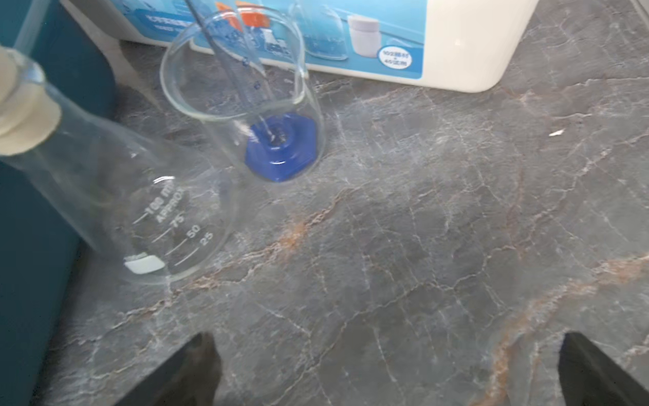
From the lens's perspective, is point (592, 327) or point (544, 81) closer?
point (592, 327)

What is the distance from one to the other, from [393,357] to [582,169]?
138mm

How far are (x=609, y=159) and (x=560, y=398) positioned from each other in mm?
120

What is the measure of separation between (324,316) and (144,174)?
95 millimetres

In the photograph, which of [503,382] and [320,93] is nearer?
[503,382]

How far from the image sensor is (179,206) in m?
0.161

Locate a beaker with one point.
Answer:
(242, 96)

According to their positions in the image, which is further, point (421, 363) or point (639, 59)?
point (639, 59)

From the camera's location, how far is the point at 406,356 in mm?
161

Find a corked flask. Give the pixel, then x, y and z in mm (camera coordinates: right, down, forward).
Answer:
(98, 186), at (-78, -7, 138)

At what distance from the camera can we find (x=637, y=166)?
0.550 feet

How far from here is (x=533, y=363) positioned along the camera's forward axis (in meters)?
0.149

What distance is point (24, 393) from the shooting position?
17.1 cm

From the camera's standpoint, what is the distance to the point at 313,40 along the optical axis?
0.188 m

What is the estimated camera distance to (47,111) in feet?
0.369

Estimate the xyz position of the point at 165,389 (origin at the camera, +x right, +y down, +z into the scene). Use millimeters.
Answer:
(-34, 37, 89)

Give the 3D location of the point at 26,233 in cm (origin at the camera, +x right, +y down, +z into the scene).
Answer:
(-11.4, 0.9, 16.1)

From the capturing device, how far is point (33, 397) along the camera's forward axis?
0.609 ft

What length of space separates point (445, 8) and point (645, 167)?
0.467ft
